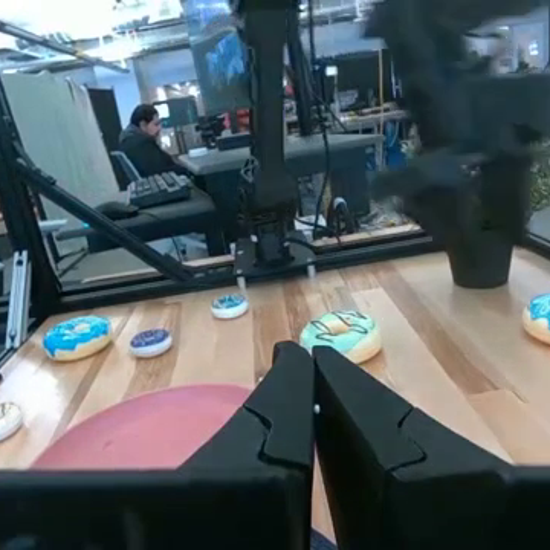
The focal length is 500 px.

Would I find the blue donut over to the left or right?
left
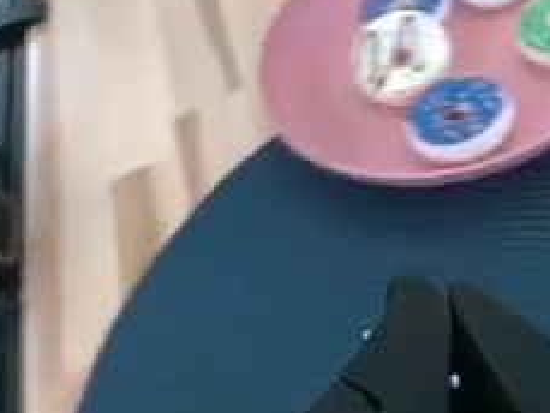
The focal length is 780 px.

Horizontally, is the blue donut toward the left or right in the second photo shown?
right
